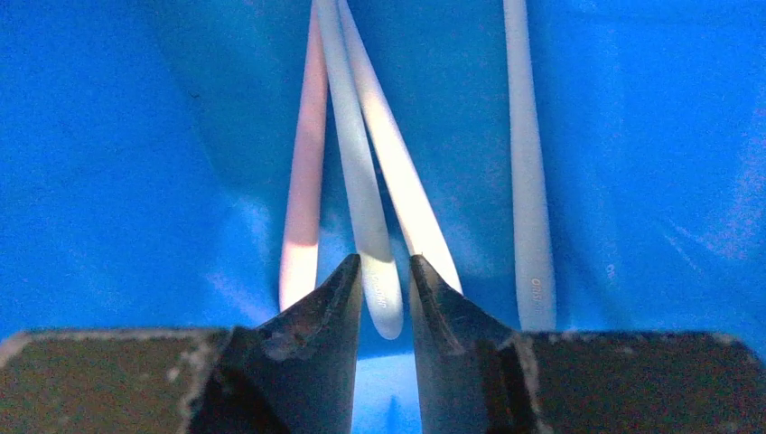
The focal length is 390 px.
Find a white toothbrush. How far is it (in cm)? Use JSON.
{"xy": [536, 284], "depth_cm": 15.3}
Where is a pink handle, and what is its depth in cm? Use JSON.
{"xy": [302, 221], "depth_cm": 15.4}
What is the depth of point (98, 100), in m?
0.110
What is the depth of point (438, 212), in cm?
14.7
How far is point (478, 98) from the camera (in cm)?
12.8
